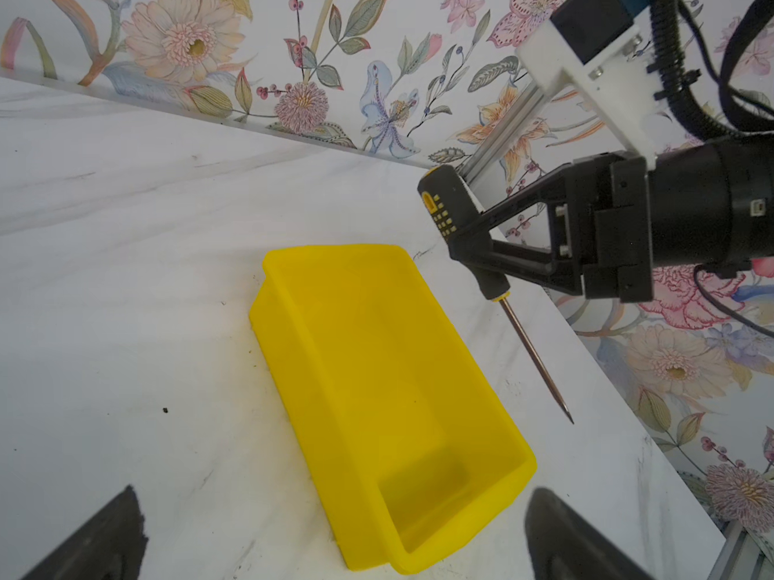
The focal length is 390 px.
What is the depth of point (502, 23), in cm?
63.0
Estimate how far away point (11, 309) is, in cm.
27.1
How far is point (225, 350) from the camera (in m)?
0.331
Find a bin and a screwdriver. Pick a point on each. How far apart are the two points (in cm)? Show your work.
Bin: at (302, 386), depth ≈ 29.4 cm
Screwdriver: at (493, 290), depth ≈ 25.4 cm
Offset in the image plane ≈ 14.5 cm
Depth offset = 29.4 - 25.4 = 4.0 cm
Distance = √(offset in the image plane² + depth offset²) = √(14.5² + 4.0²) = 15.0 cm
